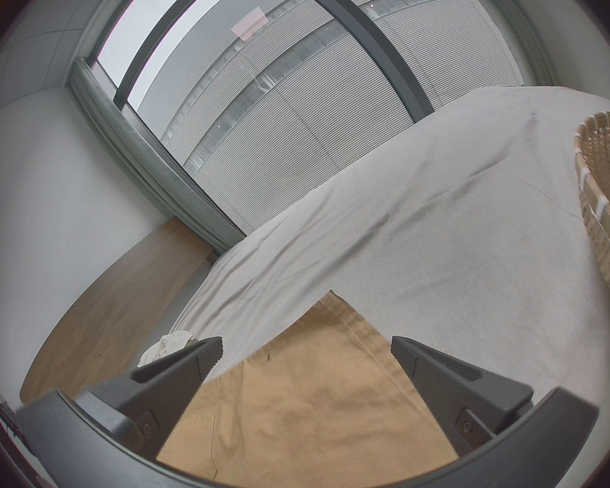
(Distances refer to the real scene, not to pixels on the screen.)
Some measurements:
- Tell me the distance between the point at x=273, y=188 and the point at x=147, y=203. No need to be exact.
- 97 centimeters
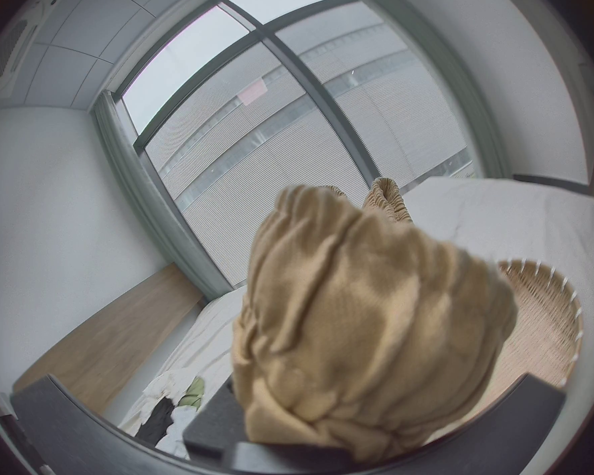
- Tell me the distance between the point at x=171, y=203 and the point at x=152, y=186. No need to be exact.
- 20 centimeters
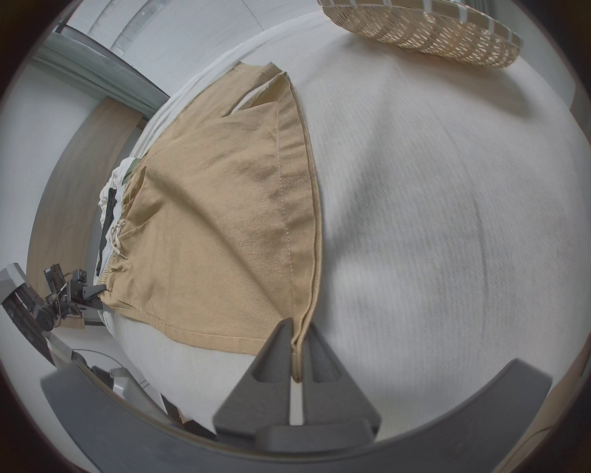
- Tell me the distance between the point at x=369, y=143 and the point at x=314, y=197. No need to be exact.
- 5 centimeters
